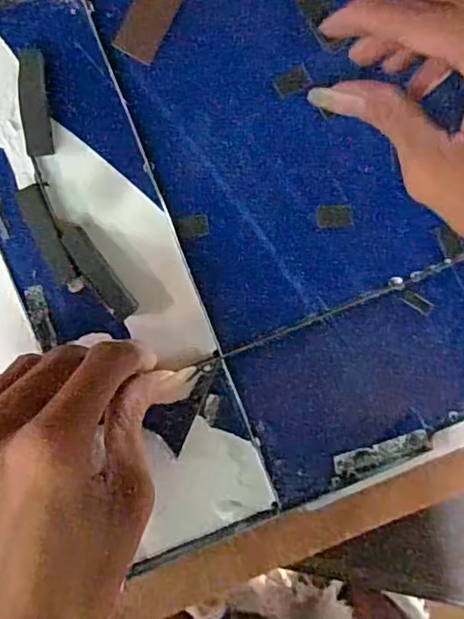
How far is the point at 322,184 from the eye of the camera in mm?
269

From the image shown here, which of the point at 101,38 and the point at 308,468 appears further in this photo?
the point at 308,468

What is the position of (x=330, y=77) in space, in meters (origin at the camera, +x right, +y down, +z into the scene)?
(0.047, -0.114, 0.258)

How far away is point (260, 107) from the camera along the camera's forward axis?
0.258 meters

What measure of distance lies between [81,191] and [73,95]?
0.045 meters

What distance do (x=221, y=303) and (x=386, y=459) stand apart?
0.112m

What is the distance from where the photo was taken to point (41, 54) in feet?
0.780

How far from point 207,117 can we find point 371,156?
8.2 centimetres

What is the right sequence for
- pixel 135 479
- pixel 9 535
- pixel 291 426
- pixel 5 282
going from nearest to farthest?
pixel 9 535
pixel 135 479
pixel 5 282
pixel 291 426

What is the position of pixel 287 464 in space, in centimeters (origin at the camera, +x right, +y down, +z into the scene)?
(2.6, 7.2, 28.9)

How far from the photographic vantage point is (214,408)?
28.0 centimetres

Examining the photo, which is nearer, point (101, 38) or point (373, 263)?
point (101, 38)

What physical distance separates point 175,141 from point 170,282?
2.65 inches

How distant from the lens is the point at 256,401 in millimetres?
282

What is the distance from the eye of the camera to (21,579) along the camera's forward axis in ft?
0.617

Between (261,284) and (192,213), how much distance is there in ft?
0.158

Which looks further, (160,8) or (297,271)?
(297,271)

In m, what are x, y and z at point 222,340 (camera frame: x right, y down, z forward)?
(-0.005, 0.012, 0.272)

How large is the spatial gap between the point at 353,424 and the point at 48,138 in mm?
204

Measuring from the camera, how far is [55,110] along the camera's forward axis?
244 mm

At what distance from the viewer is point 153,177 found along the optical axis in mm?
255

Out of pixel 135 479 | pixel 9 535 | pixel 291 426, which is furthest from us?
pixel 291 426

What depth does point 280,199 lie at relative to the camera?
0.268 meters
